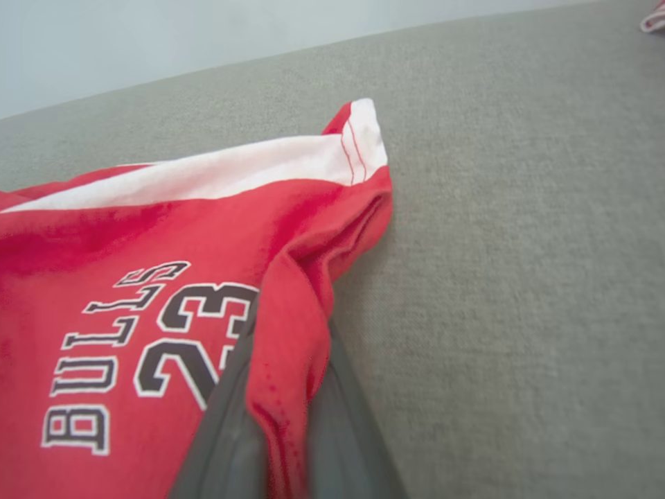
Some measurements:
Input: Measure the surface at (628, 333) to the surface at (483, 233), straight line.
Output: 5.4 centimeters.
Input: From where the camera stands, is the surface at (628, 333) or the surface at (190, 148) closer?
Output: The surface at (628, 333).
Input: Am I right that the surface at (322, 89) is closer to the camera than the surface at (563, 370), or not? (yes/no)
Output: No.
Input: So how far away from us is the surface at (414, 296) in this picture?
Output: 12.8 centimeters.
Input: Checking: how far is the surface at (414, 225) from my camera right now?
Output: 14.8 centimeters.
